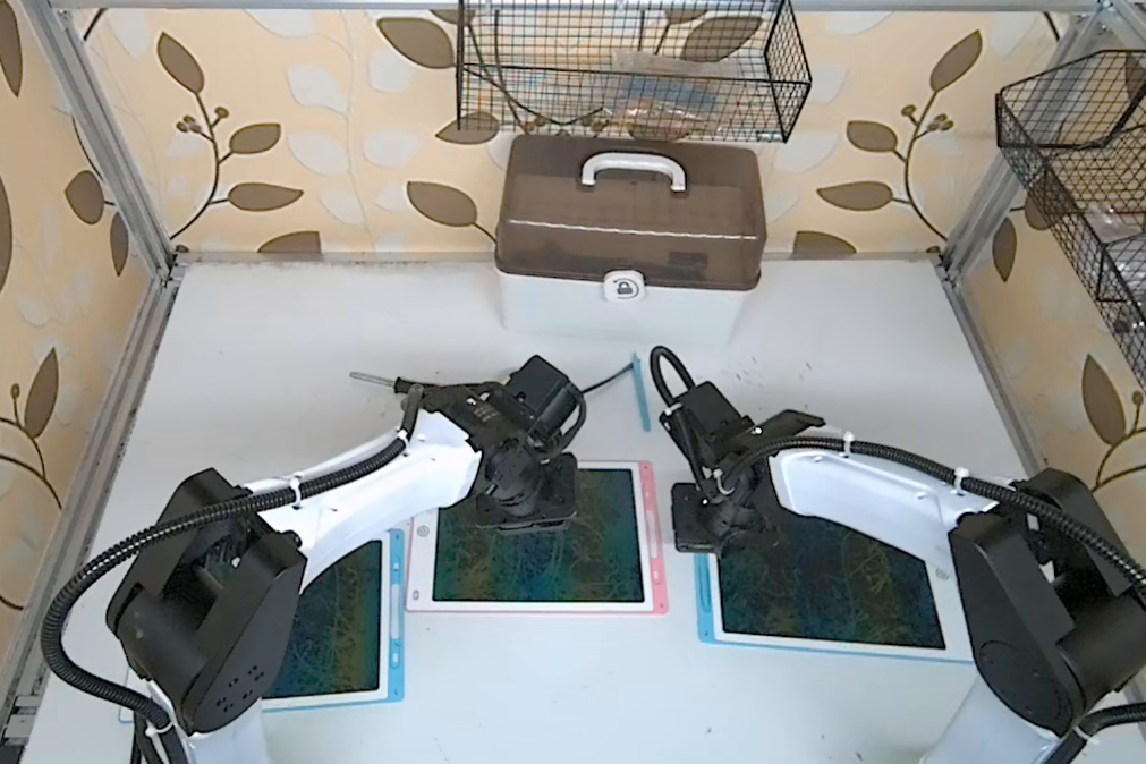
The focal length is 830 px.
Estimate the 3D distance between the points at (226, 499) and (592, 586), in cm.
52.4
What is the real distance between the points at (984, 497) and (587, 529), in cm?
49.6
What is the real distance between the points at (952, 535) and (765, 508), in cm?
19.9
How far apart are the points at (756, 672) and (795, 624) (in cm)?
6.7
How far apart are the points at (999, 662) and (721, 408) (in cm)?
32.0
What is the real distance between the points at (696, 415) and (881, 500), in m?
0.22
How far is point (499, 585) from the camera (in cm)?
91.8
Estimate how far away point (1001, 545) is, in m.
0.48
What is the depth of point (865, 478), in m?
0.59
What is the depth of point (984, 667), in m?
0.51
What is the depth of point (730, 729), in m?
0.83
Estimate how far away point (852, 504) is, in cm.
60.1
